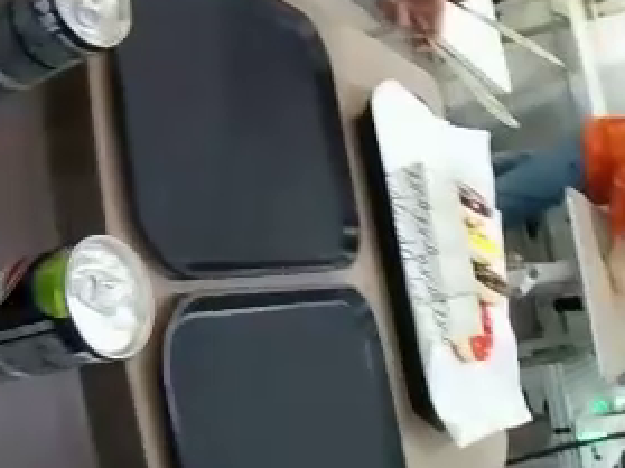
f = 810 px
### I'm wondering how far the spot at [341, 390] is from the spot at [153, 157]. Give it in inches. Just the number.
11.6

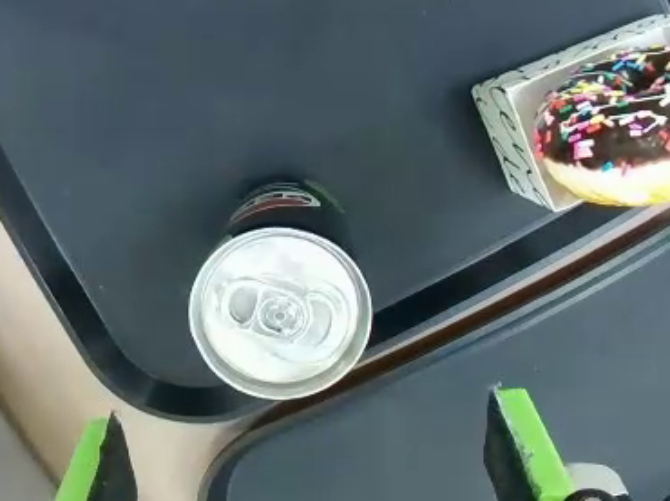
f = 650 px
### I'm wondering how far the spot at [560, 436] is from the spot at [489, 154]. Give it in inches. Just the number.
6.2

